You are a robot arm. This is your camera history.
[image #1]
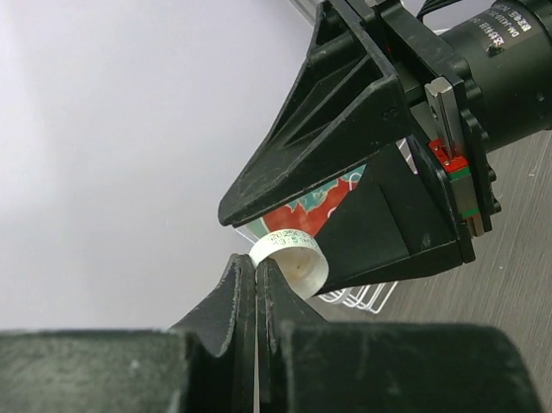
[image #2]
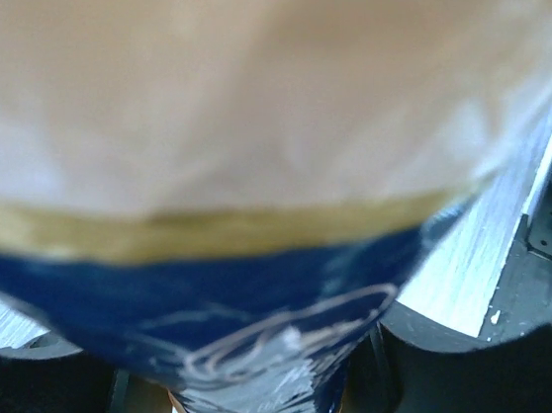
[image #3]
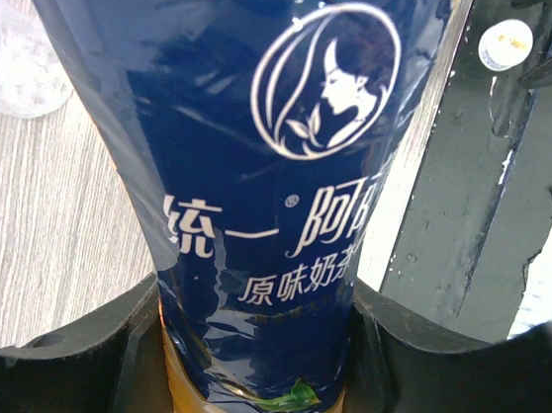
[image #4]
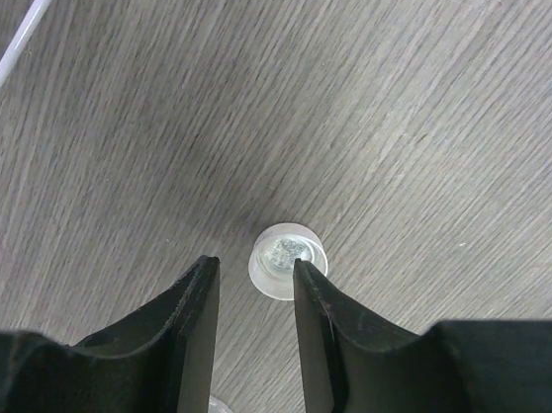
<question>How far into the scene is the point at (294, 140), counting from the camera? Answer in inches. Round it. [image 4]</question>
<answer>~6 inches</answer>
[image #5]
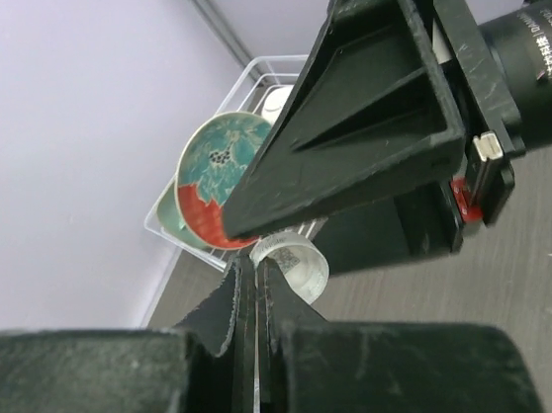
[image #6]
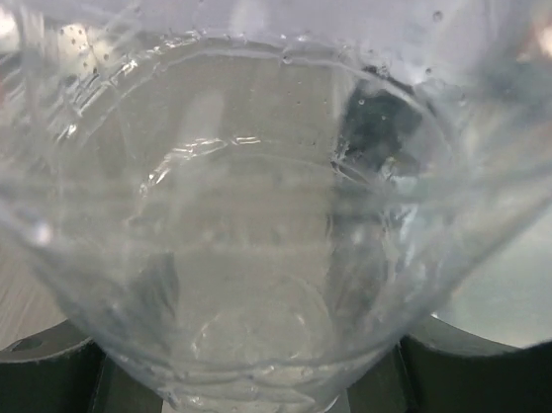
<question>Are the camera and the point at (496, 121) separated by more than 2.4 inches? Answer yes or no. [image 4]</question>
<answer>Yes</answer>
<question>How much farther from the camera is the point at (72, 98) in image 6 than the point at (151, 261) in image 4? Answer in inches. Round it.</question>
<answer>12 inches</answer>
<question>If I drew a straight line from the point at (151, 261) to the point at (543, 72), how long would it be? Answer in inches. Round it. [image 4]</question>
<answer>~6 inches</answer>
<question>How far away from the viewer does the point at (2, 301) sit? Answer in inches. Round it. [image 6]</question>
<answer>~15 inches</answer>
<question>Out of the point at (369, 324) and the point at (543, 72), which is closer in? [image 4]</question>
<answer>The point at (369, 324)</answer>
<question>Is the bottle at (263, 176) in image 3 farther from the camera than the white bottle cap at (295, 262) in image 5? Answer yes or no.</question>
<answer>No</answer>
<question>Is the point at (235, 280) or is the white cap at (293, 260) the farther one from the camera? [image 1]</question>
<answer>The white cap at (293, 260)</answer>
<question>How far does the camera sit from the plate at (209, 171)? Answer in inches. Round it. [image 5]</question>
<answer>~23 inches</answer>
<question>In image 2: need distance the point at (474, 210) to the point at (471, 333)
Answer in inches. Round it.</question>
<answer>~6 inches</answer>
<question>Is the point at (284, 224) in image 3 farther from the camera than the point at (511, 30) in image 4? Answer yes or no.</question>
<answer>No</answer>
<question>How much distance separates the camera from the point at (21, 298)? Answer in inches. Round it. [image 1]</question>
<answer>~22 inches</answer>
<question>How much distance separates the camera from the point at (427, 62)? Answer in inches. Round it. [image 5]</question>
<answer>~4 inches</answer>
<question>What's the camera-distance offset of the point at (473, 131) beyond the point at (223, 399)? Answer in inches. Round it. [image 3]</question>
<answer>~7 inches</answer>
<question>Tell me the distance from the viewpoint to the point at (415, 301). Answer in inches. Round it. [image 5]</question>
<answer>~19 inches</answer>
